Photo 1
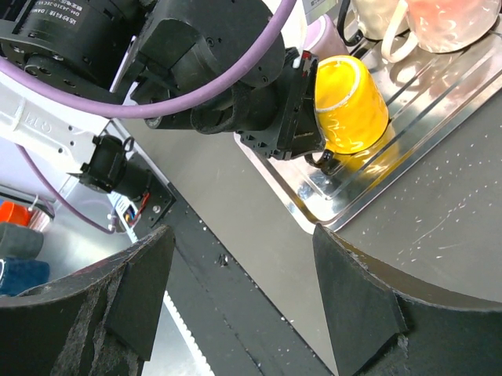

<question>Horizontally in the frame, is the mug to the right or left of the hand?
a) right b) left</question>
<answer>a</answer>
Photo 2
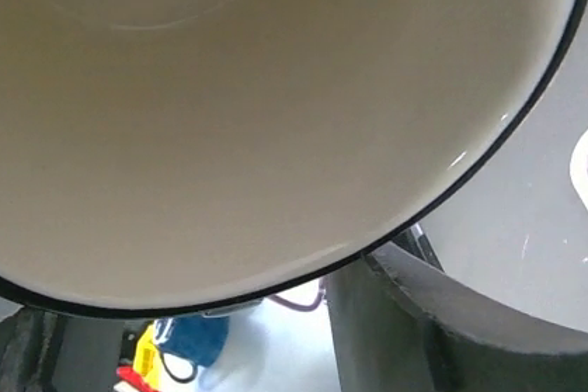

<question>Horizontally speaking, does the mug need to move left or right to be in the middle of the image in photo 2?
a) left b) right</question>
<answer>b</answer>
